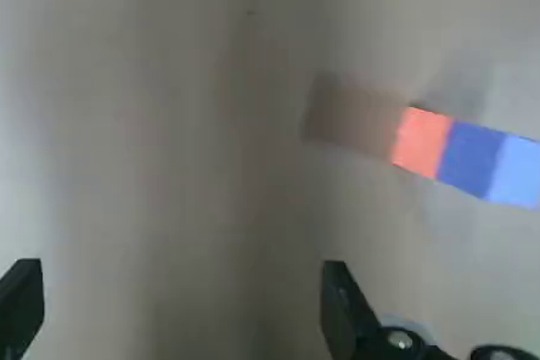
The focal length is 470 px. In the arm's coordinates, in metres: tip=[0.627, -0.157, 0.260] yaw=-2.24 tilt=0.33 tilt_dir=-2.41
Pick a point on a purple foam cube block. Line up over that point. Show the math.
Purple foam cube block: at (526, 158)
Spot straight below the gripper: (106, 120)
Offset right in the image ≈ 0.339 m
Offset up in the image ≈ -0.033 m
Image right, in the arm's axes = (cos(yaw), sin(yaw)) = (cos(-2.24), sin(-2.24)) = (-0.620, -0.784)
Image up, in the arm's axes = (-sin(yaw), cos(yaw)) = (0.784, -0.620)
Move = offset right × image right + offset up × image up = 0.339 × (-0.620, -0.784) + (-0.033) × (0.784, -0.620) = (-0.236, -0.245) m
Target = tip + move = (0.627, -0.157) + (-0.236, -0.245) = (0.391, -0.402) m
Length of the move = √((-0.236)² + (-0.245)²) = 0.340 m
Lined up already (within 0.02 m)? 0.340 ≥ 0.02, so no
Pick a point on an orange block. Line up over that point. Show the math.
Orange block: at (422, 131)
Spot straight below the gripper: (106, 120)
Offset right in the image ≈ 0.309 m
Offset up in the image ≈ -0.027 m
Image right, in the arm's axes = (cos(yaw), sin(yaw)) = (cos(-2.24), sin(-2.24)) = (-0.620, -0.784)
Image up, in the arm's axes = (-sin(yaw), cos(yaw)) = (0.784, -0.620)
Move = offset right × image right + offset up × image up = 0.309 × (-0.620, -0.784) + (-0.027) × (0.784, -0.620) = (-0.213, -0.226) m
Target = tip + move = (0.627, -0.157) + (-0.213, -0.226) = (0.414, -0.383) m
Length of the move = √((-0.213)² + (-0.226)²) = 0.311 m
Lined up already (within 0.02 m)? 0.311 ≥ 0.02, so no
